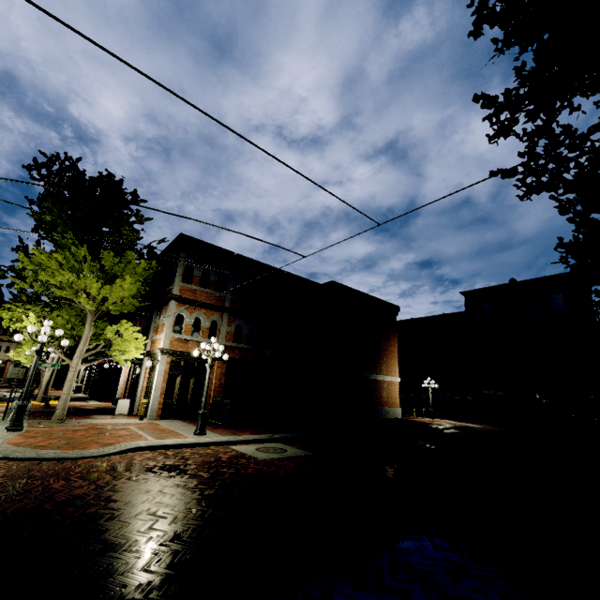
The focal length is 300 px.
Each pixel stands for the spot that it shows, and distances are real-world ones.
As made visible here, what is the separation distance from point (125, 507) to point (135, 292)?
10.5 m

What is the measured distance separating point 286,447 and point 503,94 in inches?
429

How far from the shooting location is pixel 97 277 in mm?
12672

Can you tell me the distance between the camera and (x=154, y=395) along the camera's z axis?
1443cm

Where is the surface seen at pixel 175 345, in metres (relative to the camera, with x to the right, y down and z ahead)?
(-6.47, 2.37, 15.63)

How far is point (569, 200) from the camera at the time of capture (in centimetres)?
1084

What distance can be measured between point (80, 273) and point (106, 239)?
1.84 m

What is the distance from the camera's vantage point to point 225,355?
1231 centimetres

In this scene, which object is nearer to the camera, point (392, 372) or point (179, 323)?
point (179, 323)

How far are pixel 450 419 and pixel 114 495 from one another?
33.1 meters

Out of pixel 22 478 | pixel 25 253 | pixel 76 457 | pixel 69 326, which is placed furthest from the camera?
pixel 25 253

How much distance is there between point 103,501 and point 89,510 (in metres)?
0.42

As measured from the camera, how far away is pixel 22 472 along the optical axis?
6309 mm

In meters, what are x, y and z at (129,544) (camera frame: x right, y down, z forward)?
(-2.18, 3.13, 3.84)

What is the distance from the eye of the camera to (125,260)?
1325 centimetres

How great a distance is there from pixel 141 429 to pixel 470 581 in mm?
11714

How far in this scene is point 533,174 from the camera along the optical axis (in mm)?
4695

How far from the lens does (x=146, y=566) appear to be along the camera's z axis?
3402mm

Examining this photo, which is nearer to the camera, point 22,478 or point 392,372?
point 22,478

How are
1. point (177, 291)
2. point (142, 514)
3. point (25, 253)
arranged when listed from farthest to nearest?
point (25, 253), point (177, 291), point (142, 514)

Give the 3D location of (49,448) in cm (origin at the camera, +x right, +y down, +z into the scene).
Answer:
(-694, 411, 830)

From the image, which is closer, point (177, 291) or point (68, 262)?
point (68, 262)

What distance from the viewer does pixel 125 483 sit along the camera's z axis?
19.8ft
